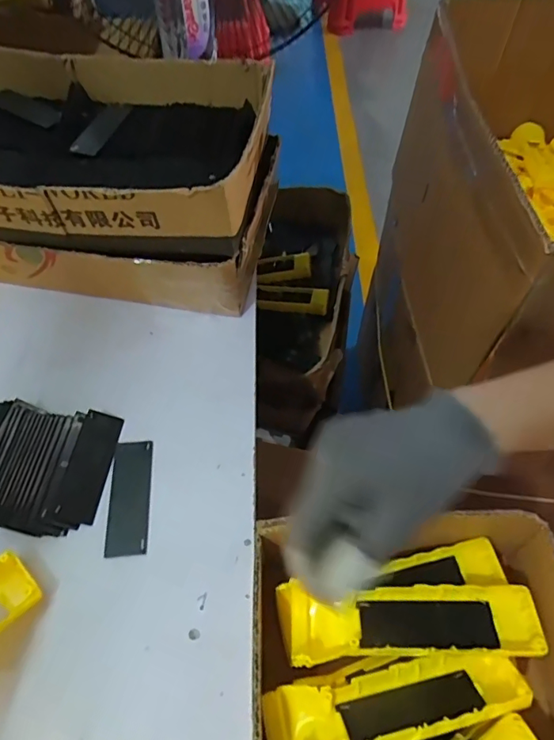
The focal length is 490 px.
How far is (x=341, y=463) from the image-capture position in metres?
0.266

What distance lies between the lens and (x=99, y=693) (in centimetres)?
32.0

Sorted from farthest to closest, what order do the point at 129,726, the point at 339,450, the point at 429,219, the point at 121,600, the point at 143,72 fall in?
the point at 429,219
the point at 143,72
the point at 121,600
the point at 129,726
the point at 339,450

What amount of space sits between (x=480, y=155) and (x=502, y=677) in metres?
0.440

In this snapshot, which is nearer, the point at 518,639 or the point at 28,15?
the point at 518,639

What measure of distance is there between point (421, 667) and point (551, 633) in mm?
99

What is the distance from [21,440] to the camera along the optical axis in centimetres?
39.3

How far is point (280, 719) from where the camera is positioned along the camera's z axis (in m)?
0.308

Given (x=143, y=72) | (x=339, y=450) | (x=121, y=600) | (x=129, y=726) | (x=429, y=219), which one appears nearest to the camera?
(x=339, y=450)

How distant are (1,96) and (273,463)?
1.818 ft

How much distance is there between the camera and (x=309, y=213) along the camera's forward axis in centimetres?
86.0

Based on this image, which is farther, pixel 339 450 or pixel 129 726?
pixel 129 726

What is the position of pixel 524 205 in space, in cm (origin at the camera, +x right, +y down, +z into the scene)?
(20.5, -13.6, 40.6)

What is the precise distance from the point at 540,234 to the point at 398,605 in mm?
302

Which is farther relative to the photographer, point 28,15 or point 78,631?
point 28,15

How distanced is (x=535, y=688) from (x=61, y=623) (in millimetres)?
341

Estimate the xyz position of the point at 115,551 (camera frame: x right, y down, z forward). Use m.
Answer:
(-0.120, 0.135, 0.365)

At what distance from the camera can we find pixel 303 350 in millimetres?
706

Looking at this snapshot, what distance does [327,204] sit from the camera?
2.760 feet

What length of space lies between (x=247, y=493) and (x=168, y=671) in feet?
0.424

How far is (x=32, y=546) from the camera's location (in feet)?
1.203

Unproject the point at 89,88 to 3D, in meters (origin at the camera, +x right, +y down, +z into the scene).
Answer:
(-0.203, -0.306, 0.533)

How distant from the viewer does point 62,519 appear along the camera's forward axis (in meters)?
0.370
